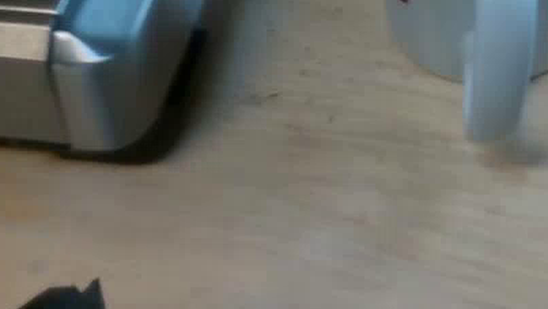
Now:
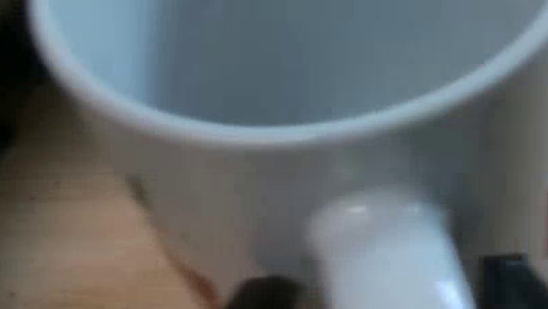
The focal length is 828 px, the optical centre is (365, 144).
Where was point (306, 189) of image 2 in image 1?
out of view
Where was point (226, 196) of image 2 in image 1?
out of view
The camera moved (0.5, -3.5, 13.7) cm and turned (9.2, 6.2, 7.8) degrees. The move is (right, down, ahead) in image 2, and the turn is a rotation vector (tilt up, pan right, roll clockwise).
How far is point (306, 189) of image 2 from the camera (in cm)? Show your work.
Same point in image 1: out of view, so can't triangulate
Depth ≈ 10.3 cm
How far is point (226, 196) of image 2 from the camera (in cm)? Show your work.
Same point in image 1: out of view, so can't triangulate
Depth ≈ 10.7 cm
